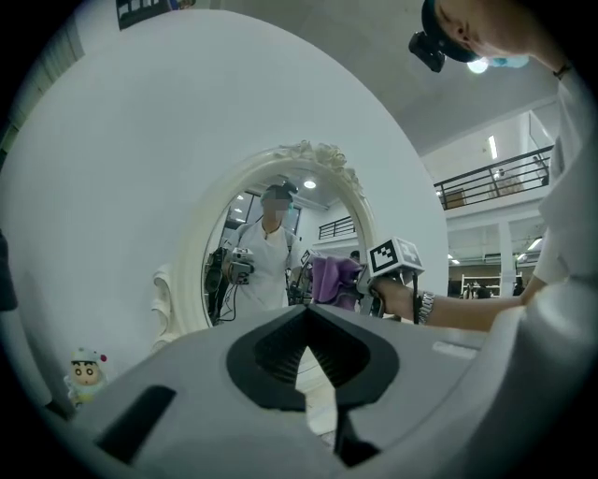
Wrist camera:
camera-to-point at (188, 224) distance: 226 mm.
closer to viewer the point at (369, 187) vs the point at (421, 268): The point at (421, 268).
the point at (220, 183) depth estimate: 255 mm.
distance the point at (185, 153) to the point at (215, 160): 71 mm.
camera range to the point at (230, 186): 264 mm.
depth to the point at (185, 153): 226 mm.
